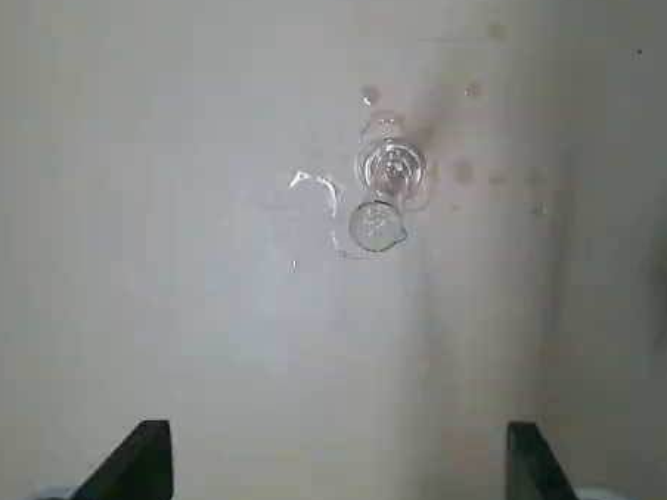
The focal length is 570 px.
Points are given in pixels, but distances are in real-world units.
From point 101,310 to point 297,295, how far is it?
21.7 cm

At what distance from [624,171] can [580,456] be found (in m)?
0.311

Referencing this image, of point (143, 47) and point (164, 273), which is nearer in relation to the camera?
point (143, 47)

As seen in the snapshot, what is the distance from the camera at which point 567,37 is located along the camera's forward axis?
0.498 meters

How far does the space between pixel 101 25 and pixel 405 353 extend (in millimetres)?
439

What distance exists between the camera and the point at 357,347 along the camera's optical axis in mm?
606

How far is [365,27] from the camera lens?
0.520 m

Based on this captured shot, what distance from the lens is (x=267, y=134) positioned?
1.834 feet

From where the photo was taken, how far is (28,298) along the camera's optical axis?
0.642 meters

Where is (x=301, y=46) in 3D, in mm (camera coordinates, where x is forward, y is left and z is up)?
(532, 29, 189)

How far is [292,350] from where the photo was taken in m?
0.617

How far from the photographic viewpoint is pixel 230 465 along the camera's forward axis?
666mm

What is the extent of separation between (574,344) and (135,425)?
0.494 meters

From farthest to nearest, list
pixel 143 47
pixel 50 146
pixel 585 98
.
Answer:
pixel 50 146, pixel 143 47, pixel 585 98

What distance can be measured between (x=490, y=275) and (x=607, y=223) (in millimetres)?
122

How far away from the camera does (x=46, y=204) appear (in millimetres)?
610

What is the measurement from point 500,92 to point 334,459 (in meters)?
0.431

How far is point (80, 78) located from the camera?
570 millimetres

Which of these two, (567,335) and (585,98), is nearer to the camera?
(585,98)

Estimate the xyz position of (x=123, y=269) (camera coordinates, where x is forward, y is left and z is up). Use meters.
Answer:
(0.618, 0.220, -0.020)

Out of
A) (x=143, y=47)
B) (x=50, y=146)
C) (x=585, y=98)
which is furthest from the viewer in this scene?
(x=50, y=146)

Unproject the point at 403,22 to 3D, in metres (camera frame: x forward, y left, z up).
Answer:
(0.515, -0.064, 0.207)
